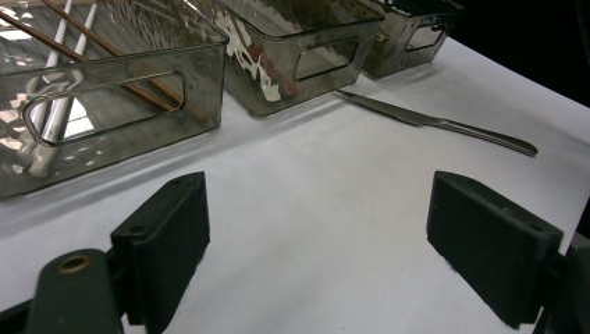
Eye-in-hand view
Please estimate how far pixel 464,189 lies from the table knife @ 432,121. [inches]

~10.3 in

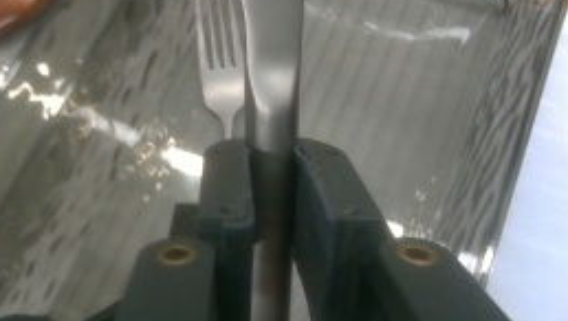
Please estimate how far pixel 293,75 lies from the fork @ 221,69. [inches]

~6.6 in

